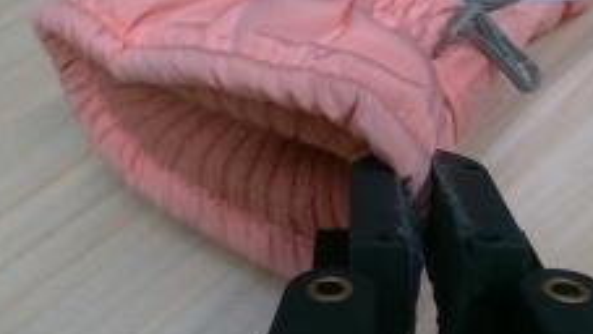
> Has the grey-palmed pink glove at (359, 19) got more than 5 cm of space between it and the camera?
yep
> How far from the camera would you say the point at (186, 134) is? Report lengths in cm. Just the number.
11.6
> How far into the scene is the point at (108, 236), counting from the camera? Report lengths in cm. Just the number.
14.8
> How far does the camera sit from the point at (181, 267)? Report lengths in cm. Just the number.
14.1
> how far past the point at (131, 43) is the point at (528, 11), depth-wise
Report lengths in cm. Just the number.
3.7
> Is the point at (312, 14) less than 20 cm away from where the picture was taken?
yep
